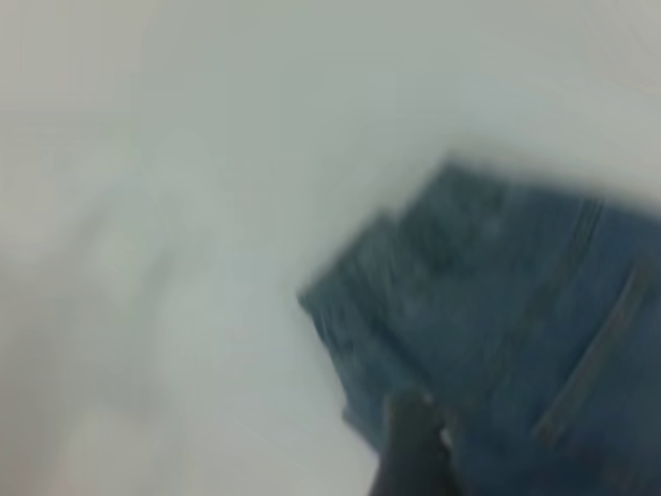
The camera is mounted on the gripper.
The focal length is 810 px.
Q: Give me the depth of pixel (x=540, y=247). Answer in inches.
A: About 19.9 in.
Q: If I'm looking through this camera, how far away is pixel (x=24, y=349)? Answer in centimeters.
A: About 54.6 cm from the camera.
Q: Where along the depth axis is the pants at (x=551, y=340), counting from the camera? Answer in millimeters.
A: Somewhere near 494 mm.
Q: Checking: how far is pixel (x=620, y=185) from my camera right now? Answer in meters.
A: Approximately 0.510 m.
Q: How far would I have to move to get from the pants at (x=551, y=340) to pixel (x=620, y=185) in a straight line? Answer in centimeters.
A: approx 10.7 cm
